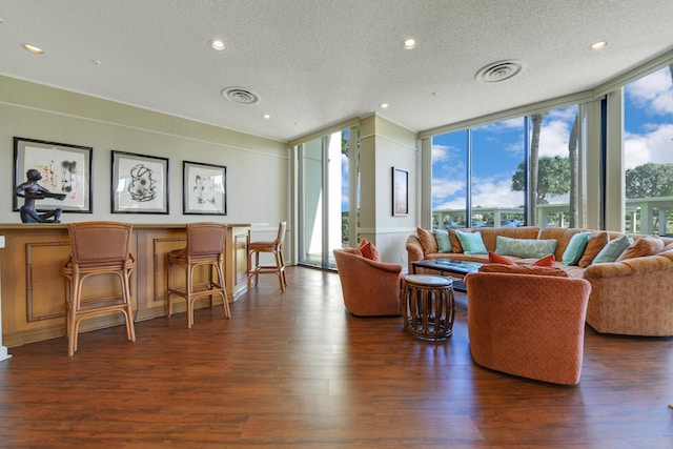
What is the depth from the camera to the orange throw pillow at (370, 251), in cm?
326.6
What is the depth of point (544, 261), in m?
1.996
